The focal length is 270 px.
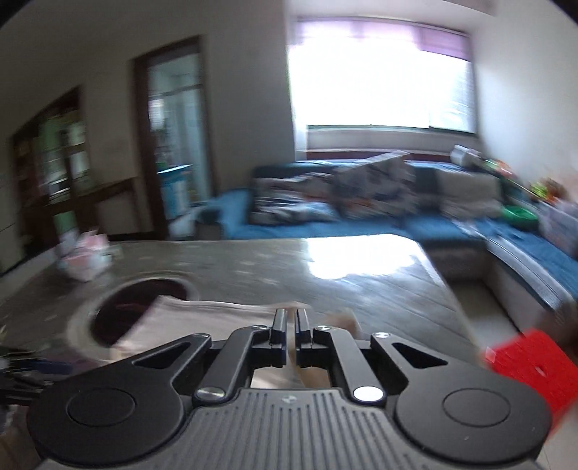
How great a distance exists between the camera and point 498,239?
52.81 inches

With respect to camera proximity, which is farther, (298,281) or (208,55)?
(208,55)

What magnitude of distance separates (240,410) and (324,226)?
5.806ft

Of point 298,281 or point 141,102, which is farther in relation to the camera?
point 141,102

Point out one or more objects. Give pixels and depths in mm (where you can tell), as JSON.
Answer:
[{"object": "cream cloth", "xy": [217, 315], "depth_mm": 444}, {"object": "red plastic stool", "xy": [535, 369]}]

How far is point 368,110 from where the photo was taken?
2576 millimetres

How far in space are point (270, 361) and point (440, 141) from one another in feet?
10.323

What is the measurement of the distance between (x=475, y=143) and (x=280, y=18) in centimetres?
245.2

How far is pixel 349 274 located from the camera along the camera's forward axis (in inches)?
21.57

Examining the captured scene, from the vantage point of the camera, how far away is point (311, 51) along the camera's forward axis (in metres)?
2.368

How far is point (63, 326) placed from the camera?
413 mm

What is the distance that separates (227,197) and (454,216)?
1737mm

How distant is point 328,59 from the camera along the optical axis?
94.07 inches

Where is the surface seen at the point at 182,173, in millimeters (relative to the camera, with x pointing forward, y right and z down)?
(3487, -1477, -1086)

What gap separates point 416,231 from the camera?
160.6 cm

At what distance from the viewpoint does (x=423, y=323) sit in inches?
15.07

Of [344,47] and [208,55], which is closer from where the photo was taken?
[208,55]

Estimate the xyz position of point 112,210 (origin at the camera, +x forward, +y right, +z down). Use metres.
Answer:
(2.594, -2.001, -0.467)
